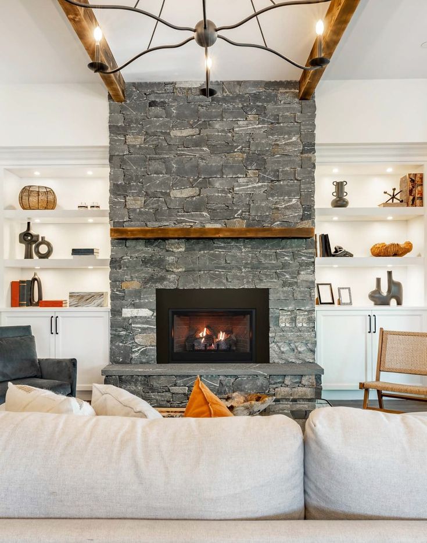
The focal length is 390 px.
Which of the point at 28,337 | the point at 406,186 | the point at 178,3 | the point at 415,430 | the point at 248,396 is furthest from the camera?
the point at 406,186

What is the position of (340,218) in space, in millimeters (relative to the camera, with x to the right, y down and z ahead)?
(1337, -556, 4109)

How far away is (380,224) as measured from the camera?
13.8 ft

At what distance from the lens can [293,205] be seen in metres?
3.62

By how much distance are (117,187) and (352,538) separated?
3.41 meters

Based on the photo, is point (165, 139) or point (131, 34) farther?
point (165, 139)

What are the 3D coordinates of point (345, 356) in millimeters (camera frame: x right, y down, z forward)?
(1271, 820, 3754)

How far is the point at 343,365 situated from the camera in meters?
3.76

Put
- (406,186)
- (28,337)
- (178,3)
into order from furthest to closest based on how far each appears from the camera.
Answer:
(406,186) → (28,337) → (178,3)

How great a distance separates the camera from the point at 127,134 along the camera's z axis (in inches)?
143

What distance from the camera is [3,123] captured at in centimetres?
371

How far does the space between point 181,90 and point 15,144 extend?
1.65 meters

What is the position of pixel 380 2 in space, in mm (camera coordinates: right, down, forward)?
(1105, -1780, 2582)

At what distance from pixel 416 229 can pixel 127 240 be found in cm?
292

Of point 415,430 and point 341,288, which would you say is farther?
point 341,288

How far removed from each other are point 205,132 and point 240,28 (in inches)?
37.8

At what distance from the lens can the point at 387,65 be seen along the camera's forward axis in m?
3.43

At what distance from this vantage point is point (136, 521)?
72 centimetres

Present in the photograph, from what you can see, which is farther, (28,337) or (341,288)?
(341,288)

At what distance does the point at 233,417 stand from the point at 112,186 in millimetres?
3128

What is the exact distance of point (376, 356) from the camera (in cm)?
377

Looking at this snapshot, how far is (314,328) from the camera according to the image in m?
3.64

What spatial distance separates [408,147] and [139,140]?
2.58m
